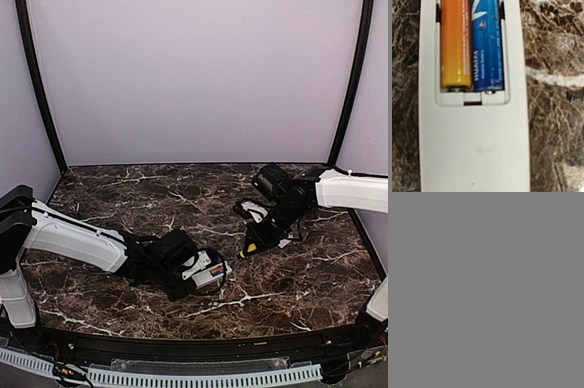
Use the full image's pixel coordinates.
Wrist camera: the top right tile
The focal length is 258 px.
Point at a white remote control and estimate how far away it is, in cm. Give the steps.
Position in the image: (475, 171)
Edge pixels: (418, 113), (527, 109)
Apparent size = √((527 - 418)² + (113 - 109)²) = 109 px
Physical size ≈ 3.5 cm
Depth = focal length · physical size / apparent size = 258 · 3.5 / 109 = 8.3 cm
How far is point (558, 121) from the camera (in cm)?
9.9
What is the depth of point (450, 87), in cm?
8.4
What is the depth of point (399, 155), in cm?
10.4
